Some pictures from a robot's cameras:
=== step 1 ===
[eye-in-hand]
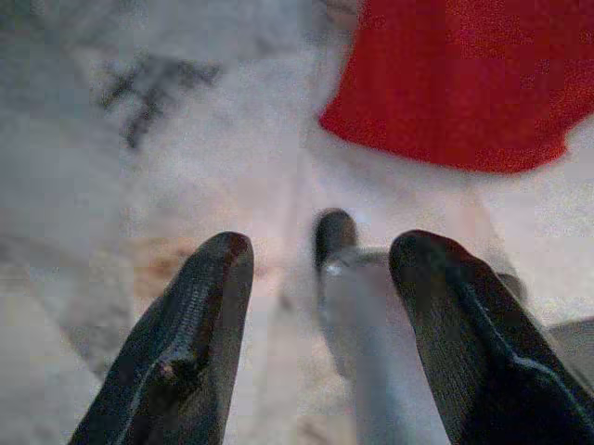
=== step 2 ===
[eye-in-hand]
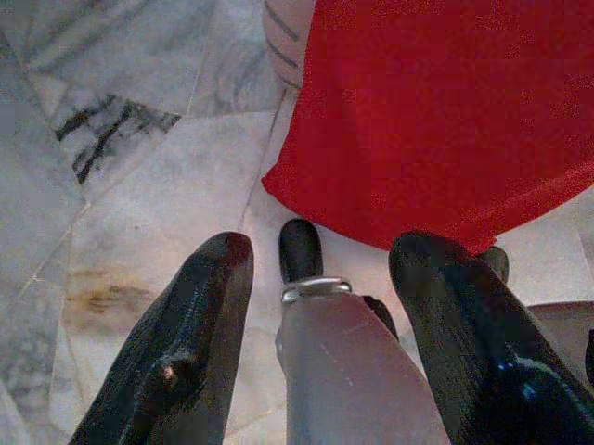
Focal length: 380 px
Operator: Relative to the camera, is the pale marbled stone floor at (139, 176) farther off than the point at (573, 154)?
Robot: Yes.
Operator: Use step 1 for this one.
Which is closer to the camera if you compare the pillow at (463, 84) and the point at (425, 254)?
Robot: point at (425, 254)
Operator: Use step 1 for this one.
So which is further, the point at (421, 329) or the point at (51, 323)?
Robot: point at (51, 323)
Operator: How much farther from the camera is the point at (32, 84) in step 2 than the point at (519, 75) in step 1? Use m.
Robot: 0.236
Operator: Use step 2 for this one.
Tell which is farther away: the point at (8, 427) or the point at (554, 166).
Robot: point at (8, 427)
